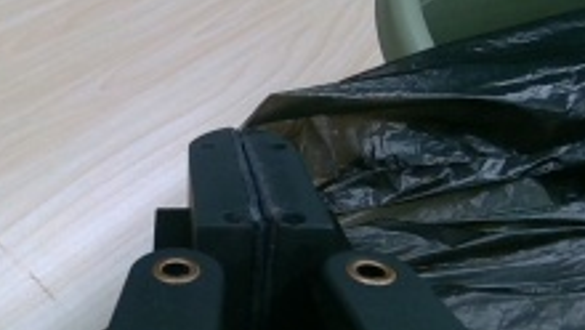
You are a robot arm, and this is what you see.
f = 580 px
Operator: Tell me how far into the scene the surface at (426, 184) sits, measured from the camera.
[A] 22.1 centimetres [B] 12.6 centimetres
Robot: [B] 12.6 centimetres
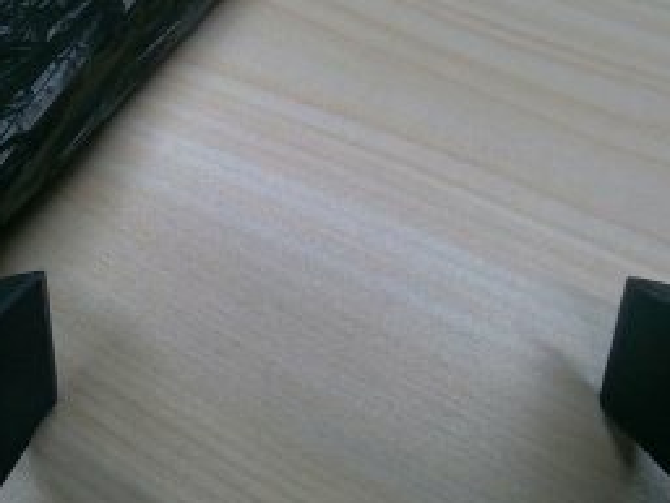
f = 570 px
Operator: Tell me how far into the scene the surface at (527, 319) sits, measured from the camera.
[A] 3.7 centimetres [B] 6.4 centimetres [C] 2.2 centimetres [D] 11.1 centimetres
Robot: [D] 11.1 centimetres
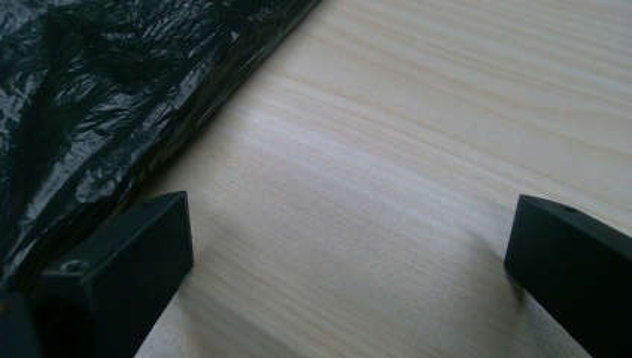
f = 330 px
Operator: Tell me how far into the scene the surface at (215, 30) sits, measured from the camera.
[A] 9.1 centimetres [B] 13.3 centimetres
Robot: [B] 13.3 centimetres
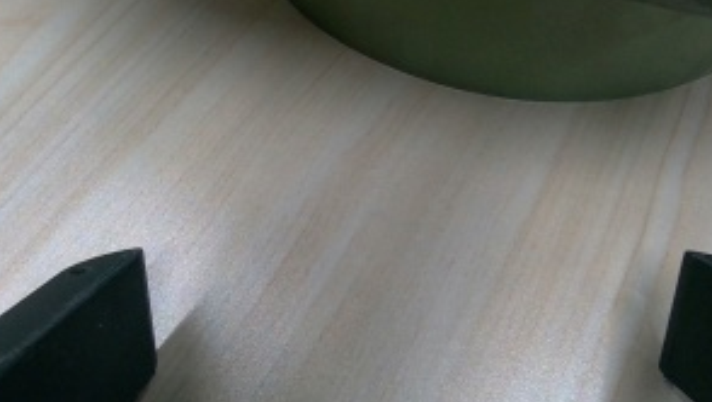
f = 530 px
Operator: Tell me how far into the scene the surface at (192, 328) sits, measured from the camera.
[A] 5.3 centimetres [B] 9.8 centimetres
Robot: [B] 9.8 centimetres
